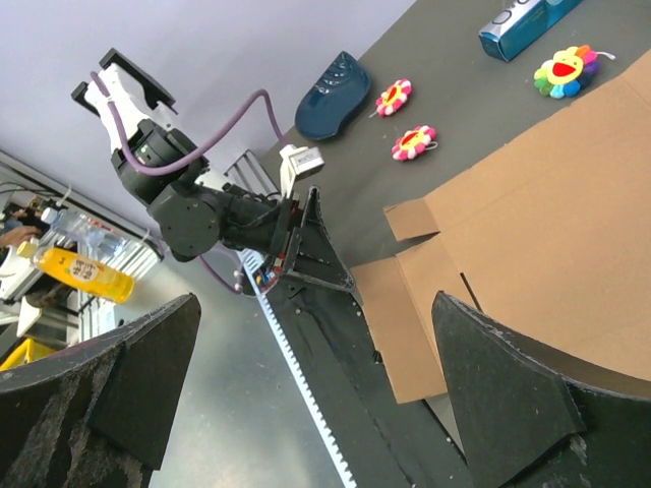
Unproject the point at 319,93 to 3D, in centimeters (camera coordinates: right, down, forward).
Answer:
(-1.1, -29.8, 76.7)

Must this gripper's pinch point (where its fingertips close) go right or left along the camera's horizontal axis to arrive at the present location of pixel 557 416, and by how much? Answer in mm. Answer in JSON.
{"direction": "right", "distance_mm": 46}

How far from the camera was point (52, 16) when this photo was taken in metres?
0.604

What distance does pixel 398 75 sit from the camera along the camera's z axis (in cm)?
70.0

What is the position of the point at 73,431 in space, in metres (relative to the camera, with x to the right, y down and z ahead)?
(-0.047, 0.035, 0.074)

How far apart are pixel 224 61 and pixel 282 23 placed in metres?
0.130

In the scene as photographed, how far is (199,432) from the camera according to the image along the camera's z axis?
59.2cm

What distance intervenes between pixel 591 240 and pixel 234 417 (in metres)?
0.503

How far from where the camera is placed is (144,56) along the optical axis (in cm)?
68.6

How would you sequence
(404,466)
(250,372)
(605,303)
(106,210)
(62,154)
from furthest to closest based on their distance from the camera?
(106,210)
(62,154)
(250,372)
(404,466)
(605,303)

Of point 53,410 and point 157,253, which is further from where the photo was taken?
point 157,253

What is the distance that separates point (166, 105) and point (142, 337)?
1.923 ft

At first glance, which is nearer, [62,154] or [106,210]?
[62,154]

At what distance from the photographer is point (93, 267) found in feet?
2.660

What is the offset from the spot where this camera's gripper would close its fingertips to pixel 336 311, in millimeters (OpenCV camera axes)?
(18, 68, 402)

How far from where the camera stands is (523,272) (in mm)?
433

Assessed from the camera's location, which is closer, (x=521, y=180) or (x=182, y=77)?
(x=521, y=180)

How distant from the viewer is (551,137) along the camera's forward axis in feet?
1.502

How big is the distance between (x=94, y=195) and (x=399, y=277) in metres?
0.638

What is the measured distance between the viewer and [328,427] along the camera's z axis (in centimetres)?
48.0

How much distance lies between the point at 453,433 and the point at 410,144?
15.16 inches

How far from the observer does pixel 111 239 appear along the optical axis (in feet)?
3.245

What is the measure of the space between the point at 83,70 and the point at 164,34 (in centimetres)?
14.7

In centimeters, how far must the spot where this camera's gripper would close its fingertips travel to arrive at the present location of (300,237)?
27.3

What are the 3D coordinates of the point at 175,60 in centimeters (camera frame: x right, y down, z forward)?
(-26.9, -33.6, 70.9)

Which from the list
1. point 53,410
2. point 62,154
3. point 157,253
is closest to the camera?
point 53,410

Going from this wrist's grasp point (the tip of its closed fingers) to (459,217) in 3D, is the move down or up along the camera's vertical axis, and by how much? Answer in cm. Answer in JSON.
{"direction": "up", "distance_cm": 5.8}
